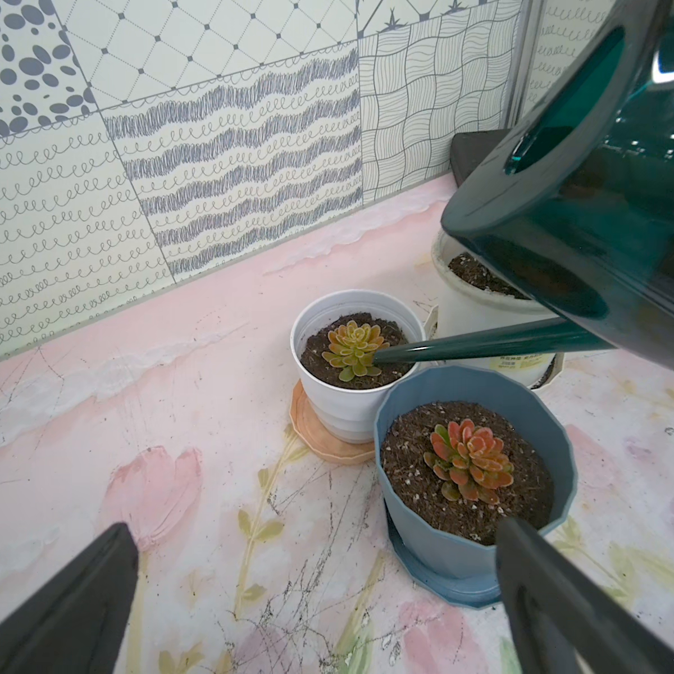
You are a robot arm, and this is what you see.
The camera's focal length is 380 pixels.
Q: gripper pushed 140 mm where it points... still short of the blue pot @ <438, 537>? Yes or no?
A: no
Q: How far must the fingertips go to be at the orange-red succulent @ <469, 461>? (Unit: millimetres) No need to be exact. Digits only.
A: 222
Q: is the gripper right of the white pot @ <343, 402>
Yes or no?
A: no
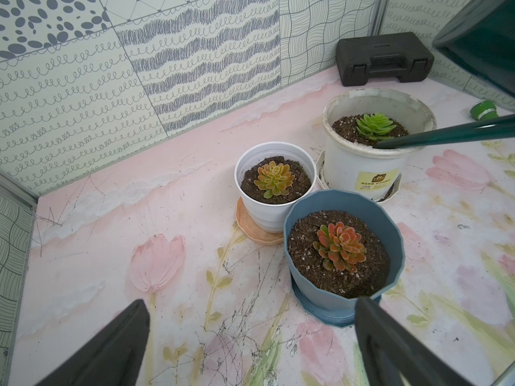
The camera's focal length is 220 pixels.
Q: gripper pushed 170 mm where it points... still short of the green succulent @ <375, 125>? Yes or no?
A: yes
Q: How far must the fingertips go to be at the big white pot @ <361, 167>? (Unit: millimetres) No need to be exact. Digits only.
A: 320
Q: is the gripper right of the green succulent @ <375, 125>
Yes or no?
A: no
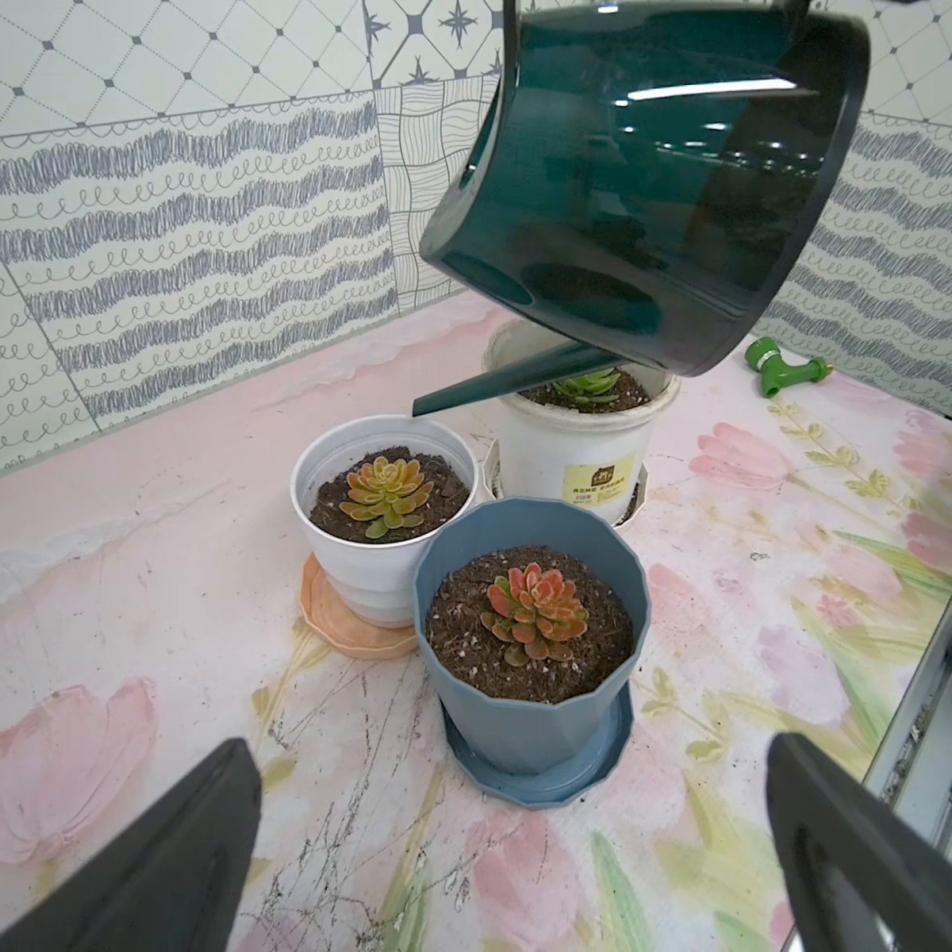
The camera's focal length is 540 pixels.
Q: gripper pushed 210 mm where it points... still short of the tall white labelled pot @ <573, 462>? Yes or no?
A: yes
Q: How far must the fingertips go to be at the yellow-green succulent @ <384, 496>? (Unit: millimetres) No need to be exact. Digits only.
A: 292
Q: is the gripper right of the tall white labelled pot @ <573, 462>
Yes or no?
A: no
